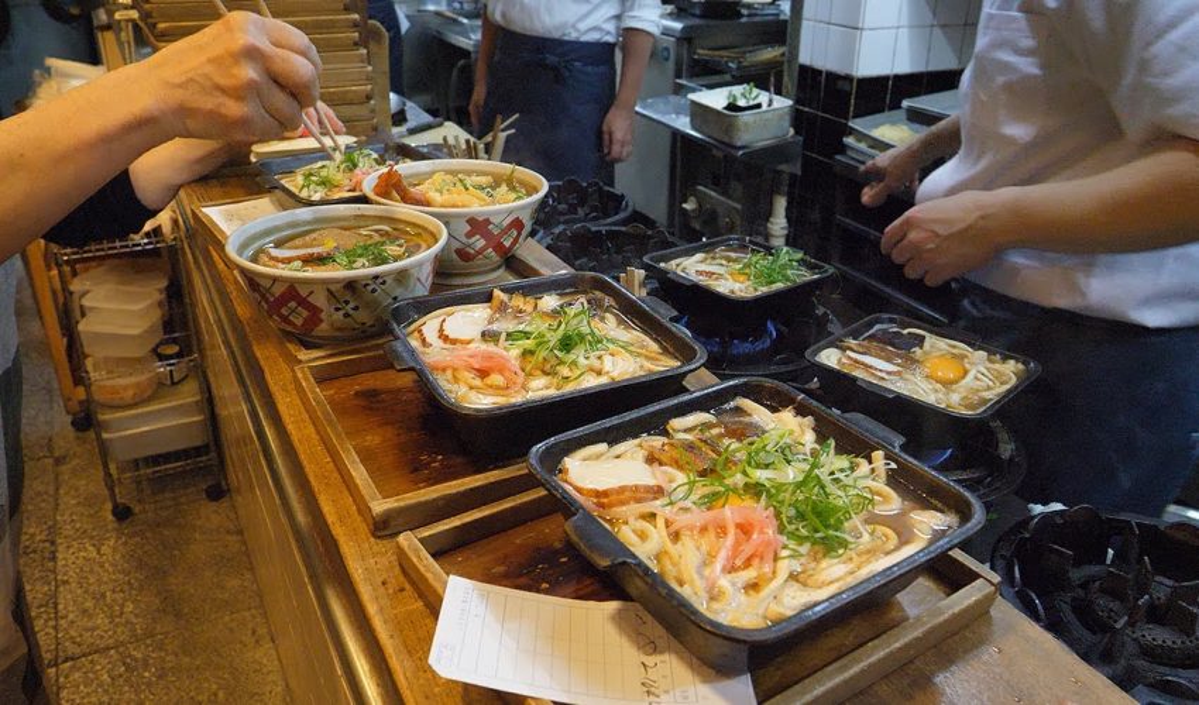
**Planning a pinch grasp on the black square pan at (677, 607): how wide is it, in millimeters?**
Around 211 mm, I'd say.

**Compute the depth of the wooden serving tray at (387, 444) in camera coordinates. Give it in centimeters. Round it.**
Depth: 78 cm.

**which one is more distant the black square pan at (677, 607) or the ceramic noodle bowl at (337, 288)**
The ceramic noodle bowl, by depth.

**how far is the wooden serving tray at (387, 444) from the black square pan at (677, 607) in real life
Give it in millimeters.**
About 311 mm apart.

